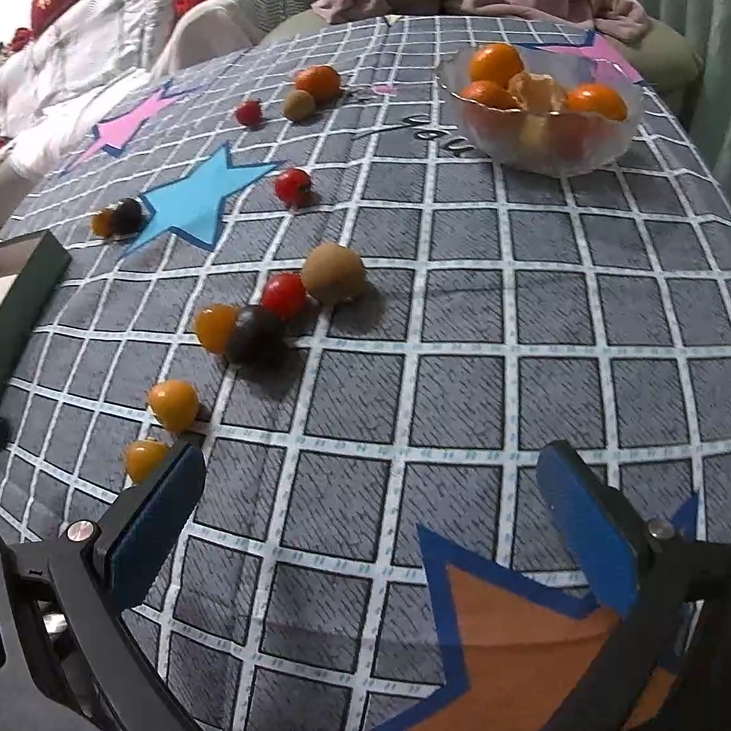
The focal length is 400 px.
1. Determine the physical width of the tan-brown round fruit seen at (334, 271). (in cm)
2.6 cm
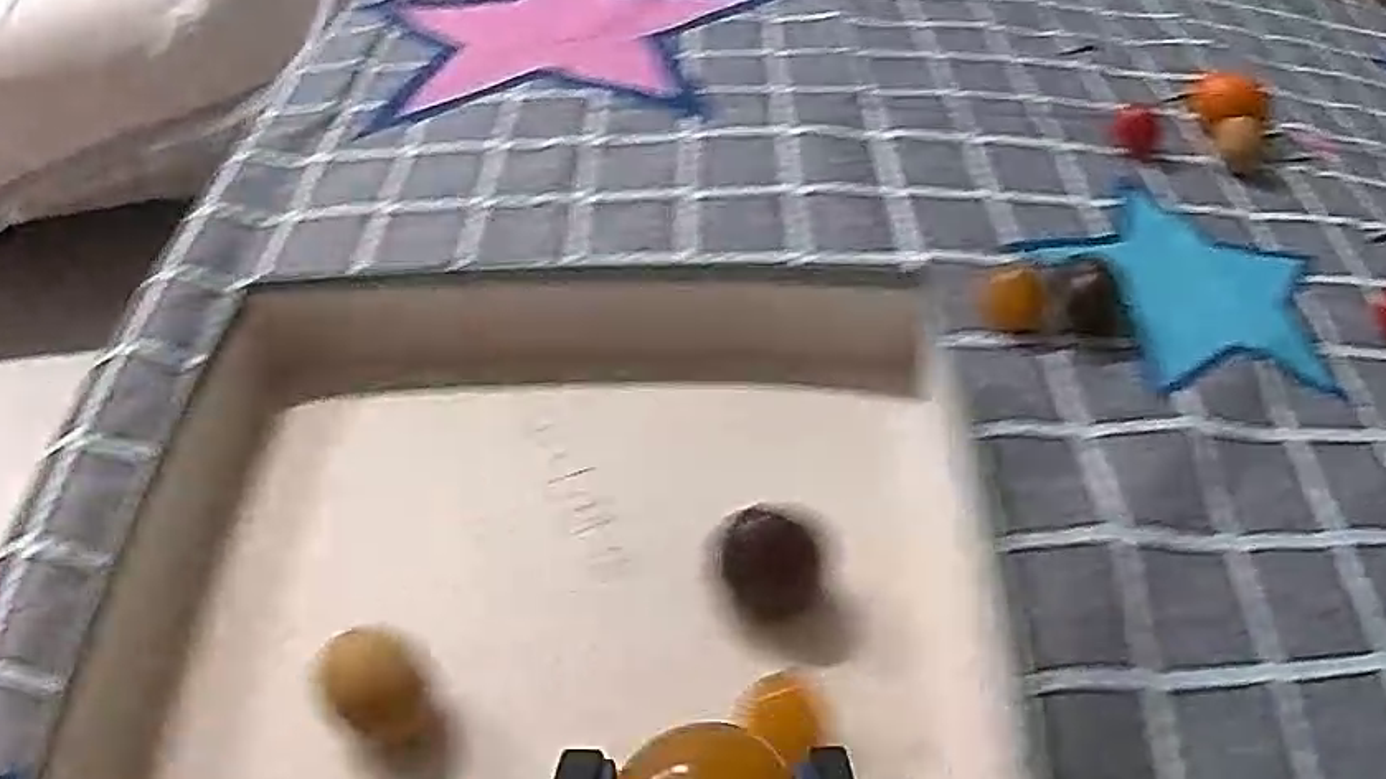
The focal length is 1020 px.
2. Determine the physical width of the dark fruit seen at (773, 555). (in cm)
2.5 cm
